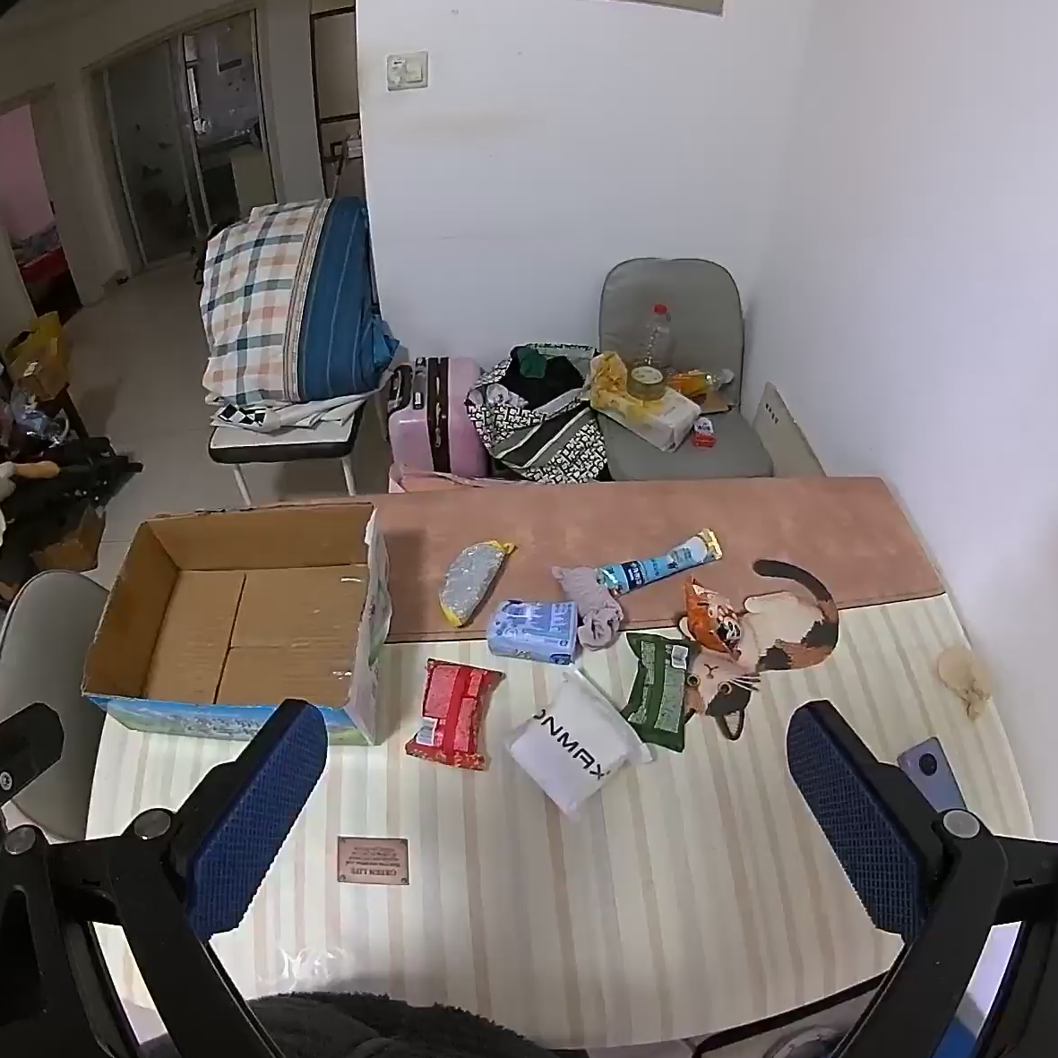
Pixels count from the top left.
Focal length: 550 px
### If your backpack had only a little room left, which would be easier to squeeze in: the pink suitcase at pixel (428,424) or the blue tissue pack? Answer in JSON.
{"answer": "the blue tissue pack"}

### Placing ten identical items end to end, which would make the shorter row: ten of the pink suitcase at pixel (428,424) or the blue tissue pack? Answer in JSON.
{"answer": "the blue tissue pack"}

